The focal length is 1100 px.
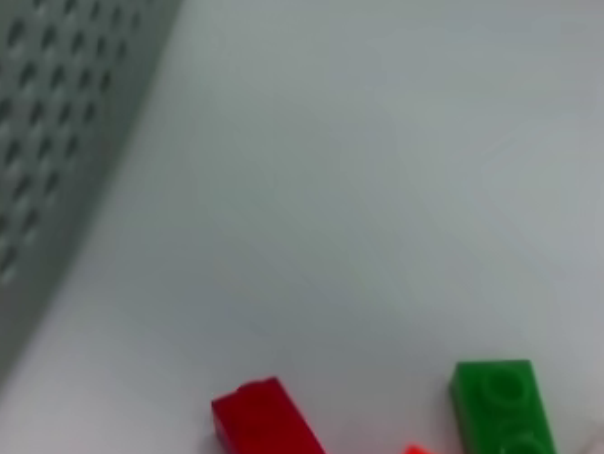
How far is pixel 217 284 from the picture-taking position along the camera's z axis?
0.250 m

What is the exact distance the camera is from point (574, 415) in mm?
236

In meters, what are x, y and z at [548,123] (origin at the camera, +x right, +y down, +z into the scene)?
(0.062, -0.026, 0.284)

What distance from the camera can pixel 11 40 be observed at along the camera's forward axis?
0.185 m

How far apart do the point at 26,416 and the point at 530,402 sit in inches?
4.02

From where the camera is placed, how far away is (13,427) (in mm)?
227

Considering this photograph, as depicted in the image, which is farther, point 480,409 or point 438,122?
point 438,122

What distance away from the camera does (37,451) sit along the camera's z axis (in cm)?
22.4

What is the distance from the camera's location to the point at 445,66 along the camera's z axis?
29.6 centimetres

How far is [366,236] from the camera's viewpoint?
261 millimetres

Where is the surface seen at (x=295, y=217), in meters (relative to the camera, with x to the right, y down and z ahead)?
(-0.001, -0.002, 0.263)

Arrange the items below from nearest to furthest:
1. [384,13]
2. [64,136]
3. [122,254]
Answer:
[64,136] < [122,254] < [384,13]

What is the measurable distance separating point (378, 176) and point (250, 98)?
0.041 meters

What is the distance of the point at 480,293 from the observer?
252 mm

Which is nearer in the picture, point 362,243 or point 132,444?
point 132,444

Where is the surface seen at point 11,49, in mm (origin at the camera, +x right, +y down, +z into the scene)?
(-51, -31, 188)

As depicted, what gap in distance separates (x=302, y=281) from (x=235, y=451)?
0.050m

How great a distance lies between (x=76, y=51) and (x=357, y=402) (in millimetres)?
93

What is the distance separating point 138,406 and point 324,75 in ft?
0.349

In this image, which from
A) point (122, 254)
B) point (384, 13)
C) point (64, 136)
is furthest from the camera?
point (384, 13)

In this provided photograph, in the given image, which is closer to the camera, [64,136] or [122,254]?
[64,136]

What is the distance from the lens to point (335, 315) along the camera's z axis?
0.247 meters

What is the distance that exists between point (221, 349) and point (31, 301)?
42 millimetres
